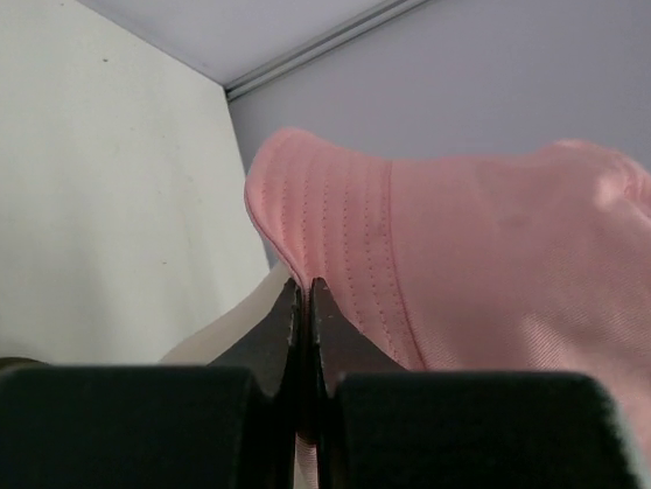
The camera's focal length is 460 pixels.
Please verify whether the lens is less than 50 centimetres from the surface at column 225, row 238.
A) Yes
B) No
B) No
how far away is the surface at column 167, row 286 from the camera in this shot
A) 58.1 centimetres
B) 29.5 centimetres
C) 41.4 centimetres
A) 58.1 centimetres
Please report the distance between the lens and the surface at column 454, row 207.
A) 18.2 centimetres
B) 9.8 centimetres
A) 18.2 centimetres
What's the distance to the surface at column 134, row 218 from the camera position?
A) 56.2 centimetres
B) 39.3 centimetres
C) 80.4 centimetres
A) 56.2 centimetres
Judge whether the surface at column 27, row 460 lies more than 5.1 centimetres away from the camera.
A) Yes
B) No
B) No
